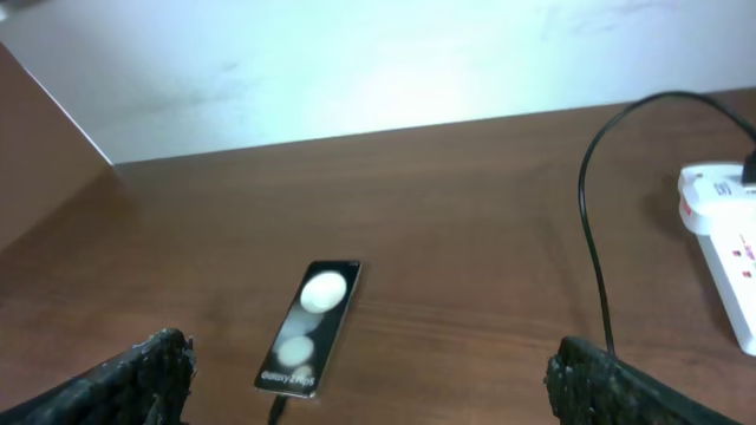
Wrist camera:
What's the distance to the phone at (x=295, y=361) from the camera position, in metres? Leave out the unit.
0.381

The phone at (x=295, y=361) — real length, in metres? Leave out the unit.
0.161

